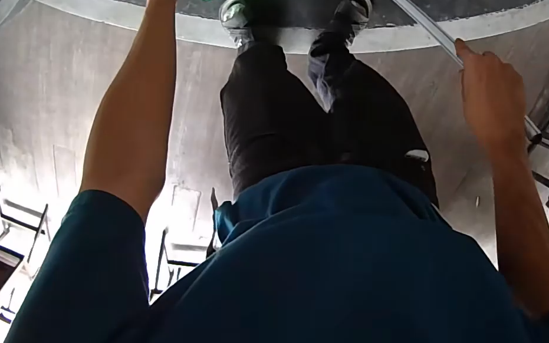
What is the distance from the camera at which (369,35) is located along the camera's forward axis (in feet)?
3.72

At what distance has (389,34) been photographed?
3.727ft

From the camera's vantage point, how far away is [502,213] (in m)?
0.33

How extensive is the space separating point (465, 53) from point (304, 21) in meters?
0.86

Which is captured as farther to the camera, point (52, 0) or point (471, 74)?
point (52, 0)

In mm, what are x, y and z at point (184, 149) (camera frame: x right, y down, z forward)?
(-471, -113, 1863)

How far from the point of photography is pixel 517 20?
1078 mm

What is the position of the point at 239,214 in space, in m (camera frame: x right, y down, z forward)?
(-0.043, 0.052, 0.438)

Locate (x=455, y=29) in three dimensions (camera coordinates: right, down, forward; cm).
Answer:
(62.7, -50.3, 110.1)

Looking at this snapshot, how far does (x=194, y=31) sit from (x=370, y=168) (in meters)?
0.91

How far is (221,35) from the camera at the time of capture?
1.14 m

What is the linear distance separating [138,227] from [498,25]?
135.6 centimetres

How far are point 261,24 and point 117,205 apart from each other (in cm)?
106.2

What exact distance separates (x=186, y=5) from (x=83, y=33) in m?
0.72

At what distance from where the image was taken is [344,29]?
1092 mm

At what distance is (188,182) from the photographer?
2.02 metres

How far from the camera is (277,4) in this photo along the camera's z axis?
1.12 meters

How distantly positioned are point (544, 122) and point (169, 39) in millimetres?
2048

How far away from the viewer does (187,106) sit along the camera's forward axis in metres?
1.71
